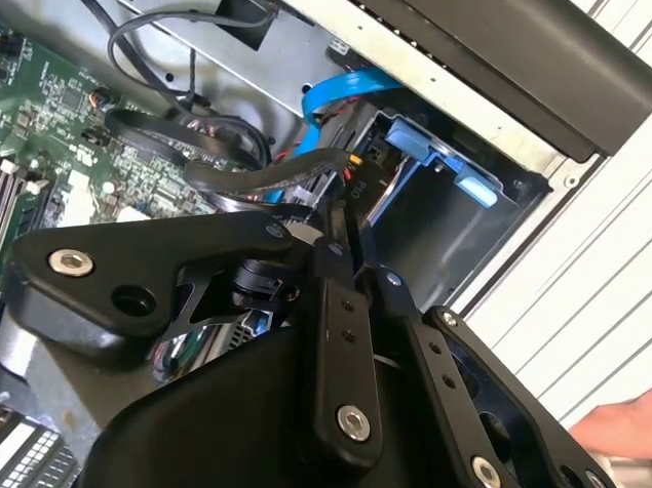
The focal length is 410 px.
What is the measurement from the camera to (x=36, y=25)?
0.273 metres

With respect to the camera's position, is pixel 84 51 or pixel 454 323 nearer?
pixel 454 323

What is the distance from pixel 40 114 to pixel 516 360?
438 millimetres

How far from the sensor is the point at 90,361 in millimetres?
67

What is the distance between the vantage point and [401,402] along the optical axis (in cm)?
8.4

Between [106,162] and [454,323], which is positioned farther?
[106,162]

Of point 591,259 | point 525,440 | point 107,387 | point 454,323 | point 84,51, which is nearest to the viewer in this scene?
point 107,387

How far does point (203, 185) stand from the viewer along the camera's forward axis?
0.125 metres

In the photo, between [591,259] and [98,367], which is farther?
[591,259]

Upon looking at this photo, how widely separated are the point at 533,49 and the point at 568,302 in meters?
0.287

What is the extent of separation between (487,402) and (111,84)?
1.001ft

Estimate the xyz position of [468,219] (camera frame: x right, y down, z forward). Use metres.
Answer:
(0.069, -0.012, 0.196)

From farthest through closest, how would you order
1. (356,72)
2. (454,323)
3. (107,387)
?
(356,72) > (454,323) > (107,387)

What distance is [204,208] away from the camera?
1.008 feet

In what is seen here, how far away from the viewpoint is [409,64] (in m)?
0.129

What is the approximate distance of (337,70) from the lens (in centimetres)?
19.3

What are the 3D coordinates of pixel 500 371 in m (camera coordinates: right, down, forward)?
(0.045, 0.033, 0.104)

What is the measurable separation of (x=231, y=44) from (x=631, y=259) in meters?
0.344

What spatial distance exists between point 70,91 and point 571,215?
0.383 m

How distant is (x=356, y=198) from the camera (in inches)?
6.53

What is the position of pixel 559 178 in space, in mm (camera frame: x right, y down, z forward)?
(82, -23, 143)

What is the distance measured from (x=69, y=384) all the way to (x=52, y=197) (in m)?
0.303

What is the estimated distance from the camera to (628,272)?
335 mm
